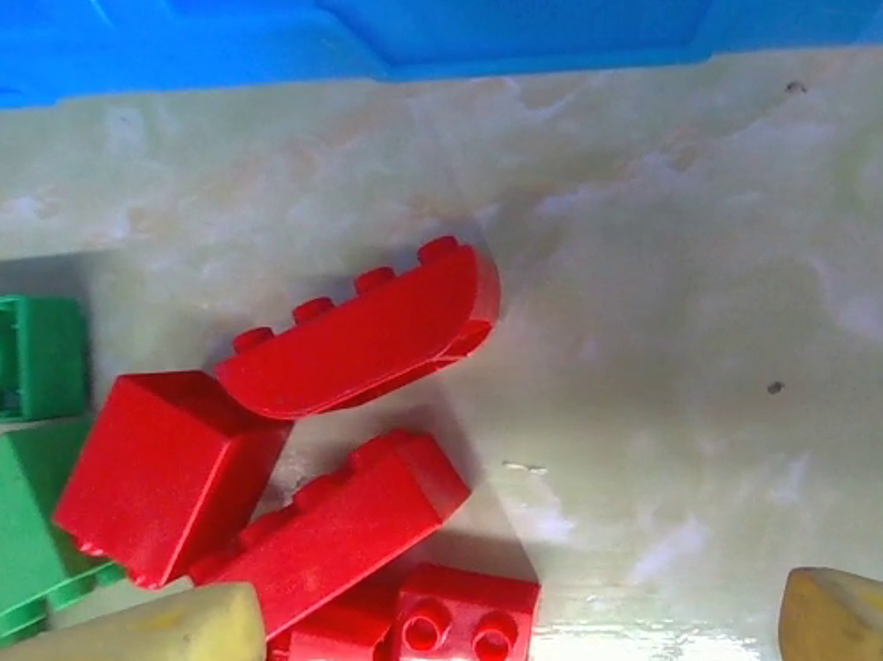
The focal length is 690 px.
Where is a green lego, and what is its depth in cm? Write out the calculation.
Position in the image: (11, 354)
Endpoints: (6, 298), (12, 420)
Apparent size = √((12 - 6)² + (420 - 298)²) = 122 px
Real size ≈ 3.1 cm
Depth = focal length · real size / apparent size = 690 · 3.1 / 122 = 17.5 cm
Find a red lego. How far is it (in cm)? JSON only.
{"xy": [173, 469], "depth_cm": 15.4}
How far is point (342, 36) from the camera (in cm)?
13.6
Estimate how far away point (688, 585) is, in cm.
16.7
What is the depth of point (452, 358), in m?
0.17
